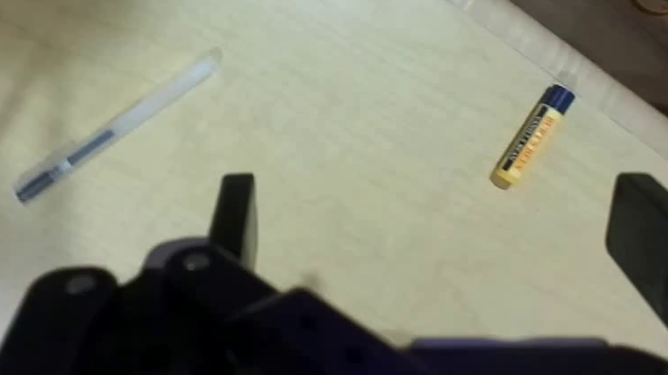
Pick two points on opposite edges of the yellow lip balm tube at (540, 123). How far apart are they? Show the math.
Physical span ~ 7.5 cm
Endpoints: (499, 186), (565, 86)
Span in the image = sqrt((565 - 499)**2 + (186 - 86)**2) = 120 px
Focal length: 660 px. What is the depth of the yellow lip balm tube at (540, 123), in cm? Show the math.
Distance from the camera = focal length * physical span / span in the image = 660 * 7.5 / 120 = 41.2 cm
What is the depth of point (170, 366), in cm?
11.6
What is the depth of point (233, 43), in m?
0.39
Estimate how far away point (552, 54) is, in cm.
41.8
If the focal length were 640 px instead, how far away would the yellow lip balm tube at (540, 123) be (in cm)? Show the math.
Distance from the camera = focal length * physical span / span in the image = 640 * 7.5 / 120 = 40.0 cm
